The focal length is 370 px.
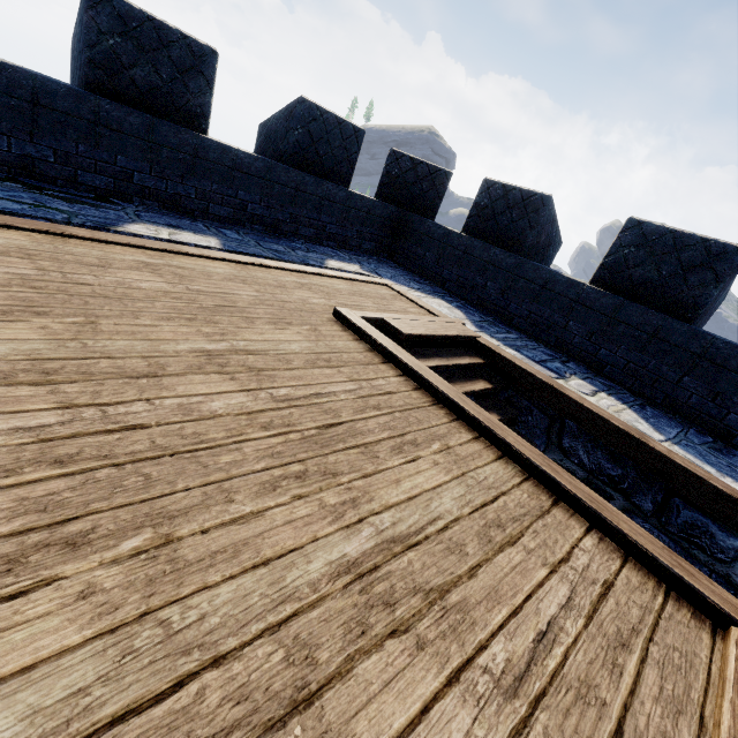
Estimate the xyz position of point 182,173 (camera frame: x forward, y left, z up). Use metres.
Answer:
(4.89, 2.47, 2.59)

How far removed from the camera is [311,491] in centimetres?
153

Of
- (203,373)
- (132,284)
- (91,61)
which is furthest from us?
(91,61)

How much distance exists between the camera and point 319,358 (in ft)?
8.63

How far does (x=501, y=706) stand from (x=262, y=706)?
0.68 meters

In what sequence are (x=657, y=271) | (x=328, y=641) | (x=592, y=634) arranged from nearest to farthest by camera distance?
(x=328, y=641), (x=592, y=634), (x=657, y=271)

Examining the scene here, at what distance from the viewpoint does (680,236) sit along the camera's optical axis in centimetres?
463

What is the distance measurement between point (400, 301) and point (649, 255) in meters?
3.33

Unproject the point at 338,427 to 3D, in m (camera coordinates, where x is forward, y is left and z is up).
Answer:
(1.98, 0.16, -0.31)

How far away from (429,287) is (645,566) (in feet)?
17.7

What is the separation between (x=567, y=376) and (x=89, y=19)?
661 cm

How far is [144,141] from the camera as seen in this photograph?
4477 millimetres

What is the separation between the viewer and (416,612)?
1.23m

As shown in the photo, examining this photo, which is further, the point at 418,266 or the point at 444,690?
the point at 418,266

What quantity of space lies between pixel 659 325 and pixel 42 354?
5.92m

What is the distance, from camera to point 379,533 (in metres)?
1.45

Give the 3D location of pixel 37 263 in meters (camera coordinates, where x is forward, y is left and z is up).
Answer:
(2.43, 2.18, 0.70)

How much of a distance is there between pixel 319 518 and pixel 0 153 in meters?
5.20

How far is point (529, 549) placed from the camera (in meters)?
1.66

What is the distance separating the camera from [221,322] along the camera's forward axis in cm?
260

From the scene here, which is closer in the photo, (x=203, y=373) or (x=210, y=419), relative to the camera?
(x=210, y=419)

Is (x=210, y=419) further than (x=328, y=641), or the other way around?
(x=210, y=419)

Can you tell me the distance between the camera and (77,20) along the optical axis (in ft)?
13.8
